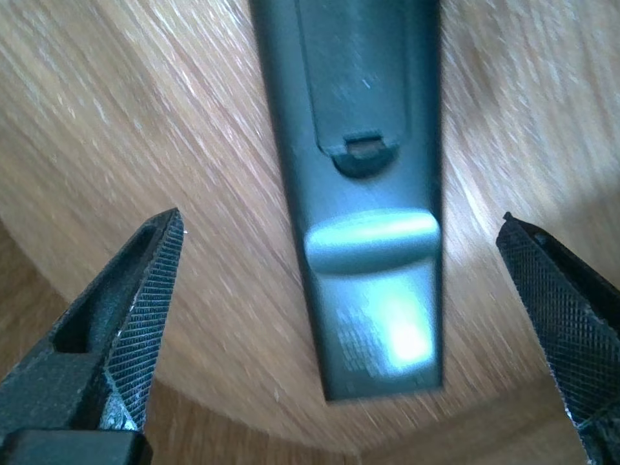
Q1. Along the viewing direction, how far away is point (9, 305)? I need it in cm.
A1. 13.9 cm.

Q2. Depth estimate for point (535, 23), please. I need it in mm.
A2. 134 mm.

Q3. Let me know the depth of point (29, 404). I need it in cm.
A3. 6.0 cm.

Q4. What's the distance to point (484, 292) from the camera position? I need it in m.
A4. 0.177 m.

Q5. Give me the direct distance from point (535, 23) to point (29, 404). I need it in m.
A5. 0.164 m.

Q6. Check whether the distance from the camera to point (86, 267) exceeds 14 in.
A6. No.

